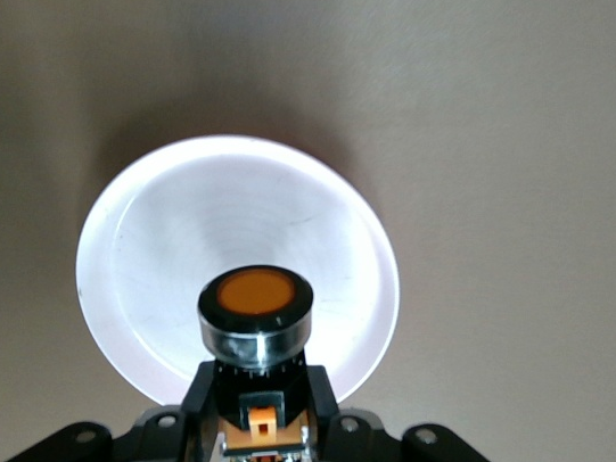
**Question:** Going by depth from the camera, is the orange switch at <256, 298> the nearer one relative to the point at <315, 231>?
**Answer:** yes

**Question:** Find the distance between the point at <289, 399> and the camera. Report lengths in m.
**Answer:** Estimated at 0.133 m.

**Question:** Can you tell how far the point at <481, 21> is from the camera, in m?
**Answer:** Roughly 0.217 m from the viewpoint.

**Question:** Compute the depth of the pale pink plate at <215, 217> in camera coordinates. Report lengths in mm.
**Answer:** 252 mm, roughly.

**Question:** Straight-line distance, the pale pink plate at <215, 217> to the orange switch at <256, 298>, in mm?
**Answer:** Straight line: 123 mm.

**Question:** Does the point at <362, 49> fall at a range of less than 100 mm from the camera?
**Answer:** no

